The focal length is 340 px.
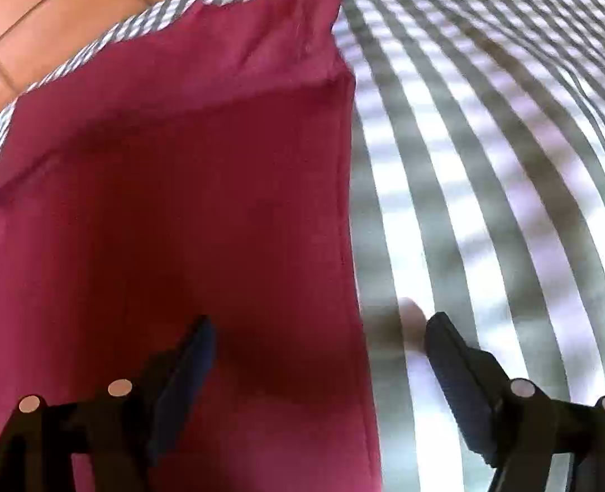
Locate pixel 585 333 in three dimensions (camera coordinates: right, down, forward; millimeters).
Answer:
(107, 35, 95)

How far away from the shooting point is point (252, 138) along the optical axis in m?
0.181

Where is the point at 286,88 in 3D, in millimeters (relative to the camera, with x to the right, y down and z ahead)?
(-10, -96, 195)

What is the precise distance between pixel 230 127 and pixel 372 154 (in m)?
0.084

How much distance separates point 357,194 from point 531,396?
11.2 centimetres

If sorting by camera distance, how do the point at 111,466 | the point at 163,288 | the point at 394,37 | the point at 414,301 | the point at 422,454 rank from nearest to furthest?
the point at 111,466 → the point at 422,454 → the point at 414,301 → the point at 163,288 → the point at 394,37

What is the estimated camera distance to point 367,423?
109mm

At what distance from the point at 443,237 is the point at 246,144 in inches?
4.43

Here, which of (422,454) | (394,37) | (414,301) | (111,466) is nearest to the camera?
(111,466)

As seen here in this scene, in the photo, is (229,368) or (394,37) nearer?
(229,368)

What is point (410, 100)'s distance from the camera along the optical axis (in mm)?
174

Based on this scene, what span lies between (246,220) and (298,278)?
3.9 cm

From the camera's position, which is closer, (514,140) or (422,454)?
(422,454)

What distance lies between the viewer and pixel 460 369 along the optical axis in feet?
0.278

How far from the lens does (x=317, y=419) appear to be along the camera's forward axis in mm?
113

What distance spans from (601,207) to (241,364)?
169 mm

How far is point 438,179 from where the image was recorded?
149 mm

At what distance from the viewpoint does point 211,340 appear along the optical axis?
12.2 cm

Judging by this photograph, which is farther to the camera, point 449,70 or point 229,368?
point 449,70

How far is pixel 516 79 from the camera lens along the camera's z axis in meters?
0.161

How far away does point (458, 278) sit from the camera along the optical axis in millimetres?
126

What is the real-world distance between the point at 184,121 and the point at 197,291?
120mm

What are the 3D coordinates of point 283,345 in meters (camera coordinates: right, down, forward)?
(-0.007, 0.038, 0.128)
